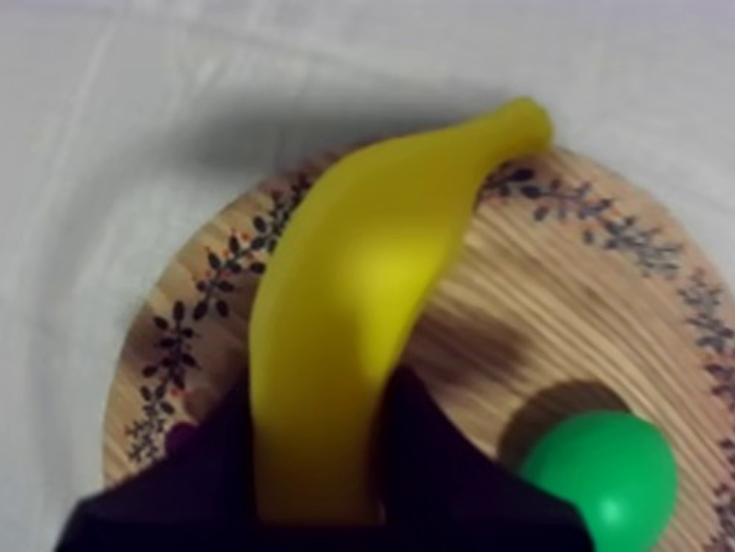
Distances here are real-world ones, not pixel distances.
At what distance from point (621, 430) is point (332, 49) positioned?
19.3 centimetres

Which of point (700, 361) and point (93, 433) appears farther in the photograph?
point (93, 433)

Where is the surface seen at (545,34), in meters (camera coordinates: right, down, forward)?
(0.080, -0.107, 0.230)

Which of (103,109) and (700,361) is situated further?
(103,109)

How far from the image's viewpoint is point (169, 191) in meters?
0.239

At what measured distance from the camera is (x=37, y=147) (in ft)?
0.800

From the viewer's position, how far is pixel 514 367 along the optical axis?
0.229m

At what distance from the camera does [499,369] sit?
0.753 feet

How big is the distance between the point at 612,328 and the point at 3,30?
0.342m

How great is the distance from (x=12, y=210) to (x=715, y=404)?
346mm

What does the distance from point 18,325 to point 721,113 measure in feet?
1.169

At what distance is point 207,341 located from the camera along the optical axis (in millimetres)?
232

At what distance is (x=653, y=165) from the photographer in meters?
0.228

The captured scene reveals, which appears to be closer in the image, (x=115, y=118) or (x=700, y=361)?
(x=700, y=361)

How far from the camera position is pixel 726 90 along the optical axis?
22.5 cm

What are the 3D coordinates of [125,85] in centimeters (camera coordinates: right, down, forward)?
(-11.3, -9.0, 24.0)

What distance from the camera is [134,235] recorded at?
9.46 inches

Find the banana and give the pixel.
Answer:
(351,309)
